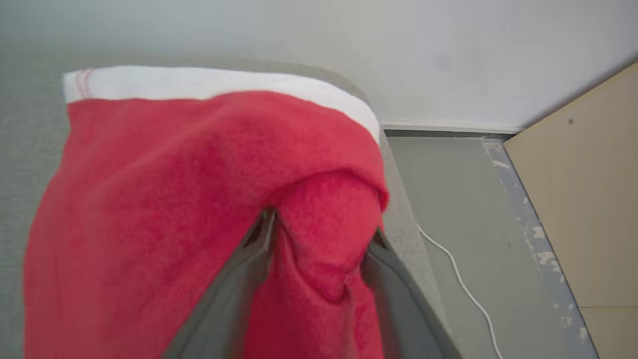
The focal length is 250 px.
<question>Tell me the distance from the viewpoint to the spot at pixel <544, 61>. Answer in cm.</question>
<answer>41.4 cm</answer>
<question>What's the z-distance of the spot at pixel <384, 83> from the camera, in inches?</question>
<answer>17.0 in</answer>
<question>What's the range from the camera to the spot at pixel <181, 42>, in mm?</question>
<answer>337 mm</answer>
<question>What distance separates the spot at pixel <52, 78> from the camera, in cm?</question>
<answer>20.4 cm</answer>
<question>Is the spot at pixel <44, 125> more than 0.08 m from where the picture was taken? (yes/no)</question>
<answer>yes</answer>
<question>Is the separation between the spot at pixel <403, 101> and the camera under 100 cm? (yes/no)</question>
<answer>yes</answer>
